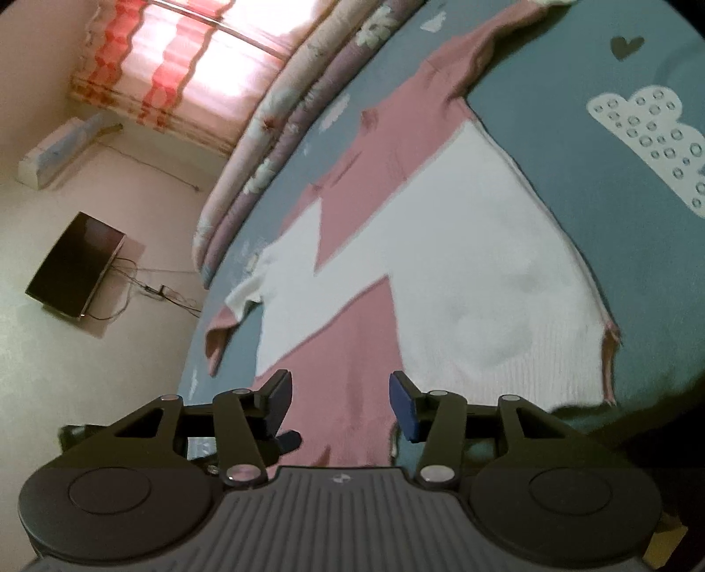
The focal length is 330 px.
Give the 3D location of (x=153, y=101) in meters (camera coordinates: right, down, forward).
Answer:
(-1.601, -1.696, 2.037)

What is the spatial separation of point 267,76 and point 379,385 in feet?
8.373

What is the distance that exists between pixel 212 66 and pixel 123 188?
3.889 ft

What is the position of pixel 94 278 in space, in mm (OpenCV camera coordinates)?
(-1494, -142, 1546)

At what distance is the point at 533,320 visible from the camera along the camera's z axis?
0.526ft

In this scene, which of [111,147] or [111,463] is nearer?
[111,463]

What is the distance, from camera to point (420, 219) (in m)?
0.284

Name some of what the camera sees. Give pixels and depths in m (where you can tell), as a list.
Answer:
- curtained window (176, 53)
- floral quilt (282, 132): 1.041 m
- dark screen (75, 264): 1.485 m

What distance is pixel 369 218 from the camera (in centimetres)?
36.9

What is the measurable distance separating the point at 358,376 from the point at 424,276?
10.1cm

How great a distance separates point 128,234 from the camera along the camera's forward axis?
6.298 ft

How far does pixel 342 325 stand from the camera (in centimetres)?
32.9

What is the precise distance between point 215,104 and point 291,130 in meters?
1.731

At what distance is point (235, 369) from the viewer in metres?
0.598

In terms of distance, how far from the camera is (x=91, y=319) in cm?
151.1

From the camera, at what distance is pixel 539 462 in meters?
0.054

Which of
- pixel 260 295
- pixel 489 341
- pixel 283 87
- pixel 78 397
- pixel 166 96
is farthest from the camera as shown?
pixel 166 96

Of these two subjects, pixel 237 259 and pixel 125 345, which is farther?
pixel 125 345
